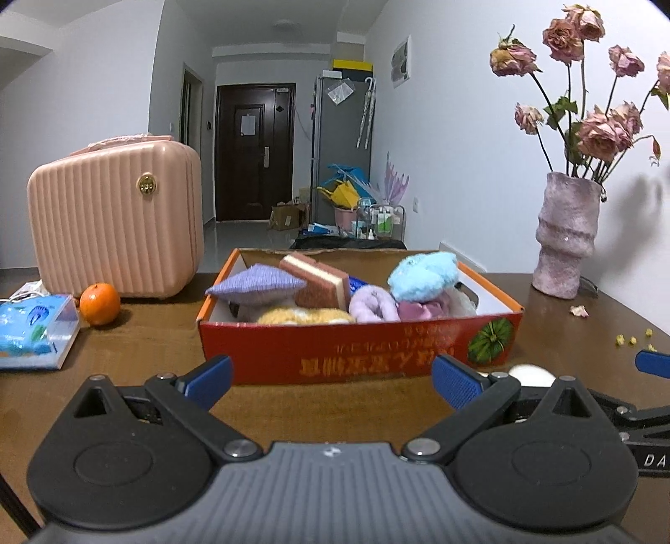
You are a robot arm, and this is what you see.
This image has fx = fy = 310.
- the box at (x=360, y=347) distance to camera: 10.9 inches
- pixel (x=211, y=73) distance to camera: 140.4 inches
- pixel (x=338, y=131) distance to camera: 108.7 inches
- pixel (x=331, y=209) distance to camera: 117.6 inches
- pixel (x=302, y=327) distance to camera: 10.3 inches
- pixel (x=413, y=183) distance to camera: 74.1 inches
